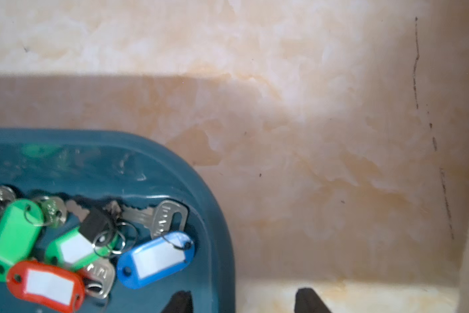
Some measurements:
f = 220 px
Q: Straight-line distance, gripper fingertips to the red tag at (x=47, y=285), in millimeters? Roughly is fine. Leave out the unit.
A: 120
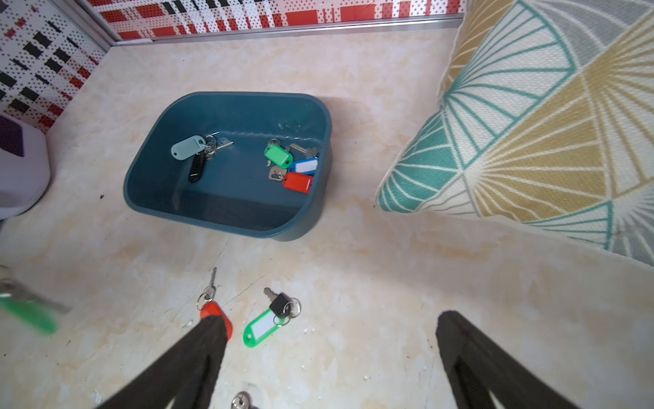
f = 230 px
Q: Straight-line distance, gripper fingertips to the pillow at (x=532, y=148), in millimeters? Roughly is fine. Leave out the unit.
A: 156
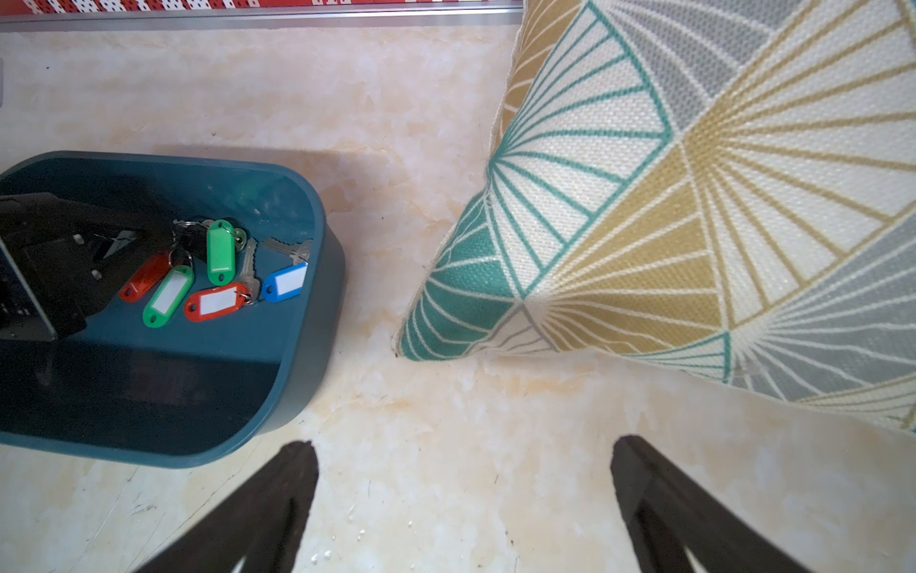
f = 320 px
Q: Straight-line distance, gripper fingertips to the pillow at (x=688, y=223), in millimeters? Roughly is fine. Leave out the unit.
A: 107
